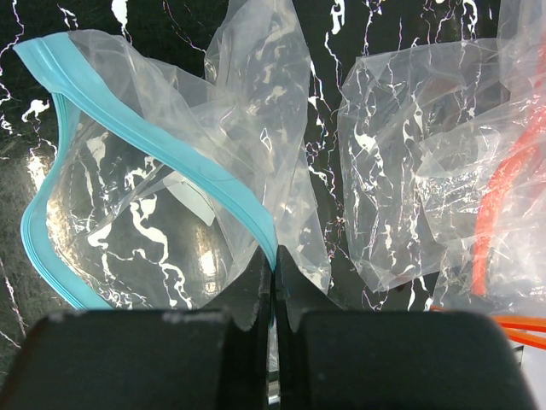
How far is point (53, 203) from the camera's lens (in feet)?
0.891

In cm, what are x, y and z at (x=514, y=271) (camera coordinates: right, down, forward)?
(25.8, 6.8, 35.9)

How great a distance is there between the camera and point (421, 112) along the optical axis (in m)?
0.335

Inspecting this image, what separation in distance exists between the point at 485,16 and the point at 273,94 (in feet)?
0.772

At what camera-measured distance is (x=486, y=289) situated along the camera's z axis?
0.375 meters

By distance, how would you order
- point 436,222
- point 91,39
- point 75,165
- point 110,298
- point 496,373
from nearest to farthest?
1. point 496,373
2. point 91,39
3. point 75,165
4. point 110,298
5. point 436,222

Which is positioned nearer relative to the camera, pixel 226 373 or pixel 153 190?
pixel 226 373

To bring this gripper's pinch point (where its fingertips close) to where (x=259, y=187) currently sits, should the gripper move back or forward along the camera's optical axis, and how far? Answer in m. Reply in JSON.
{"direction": "forward", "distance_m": 0.161}

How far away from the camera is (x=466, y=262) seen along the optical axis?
0.374m

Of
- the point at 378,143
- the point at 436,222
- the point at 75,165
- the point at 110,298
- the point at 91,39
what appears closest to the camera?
the point at 91,39

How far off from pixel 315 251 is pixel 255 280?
25.3cm

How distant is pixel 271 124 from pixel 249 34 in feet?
0.249

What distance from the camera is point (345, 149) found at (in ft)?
1.075

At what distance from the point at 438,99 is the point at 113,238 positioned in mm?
337

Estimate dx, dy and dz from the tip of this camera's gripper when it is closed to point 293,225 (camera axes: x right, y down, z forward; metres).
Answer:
(0.018, -0.002, 0.184)

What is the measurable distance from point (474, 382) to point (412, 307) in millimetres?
418

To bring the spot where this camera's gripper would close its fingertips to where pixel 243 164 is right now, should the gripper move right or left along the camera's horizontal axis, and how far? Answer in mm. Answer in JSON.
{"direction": "left", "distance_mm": 28}

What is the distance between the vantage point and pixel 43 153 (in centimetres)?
26.0

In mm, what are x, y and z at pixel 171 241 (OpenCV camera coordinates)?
(-95, 30, 305)

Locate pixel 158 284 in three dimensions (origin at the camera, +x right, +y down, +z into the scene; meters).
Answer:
(-0.111, 0.070, 0.312)

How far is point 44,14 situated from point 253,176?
0.196 m

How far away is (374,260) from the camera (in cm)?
36.9

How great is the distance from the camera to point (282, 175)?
315 mm

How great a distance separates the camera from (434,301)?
1.317 feet

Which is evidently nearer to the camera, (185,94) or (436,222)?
(185,94)

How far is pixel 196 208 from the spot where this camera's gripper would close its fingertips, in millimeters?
171

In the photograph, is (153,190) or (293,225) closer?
(153,190)
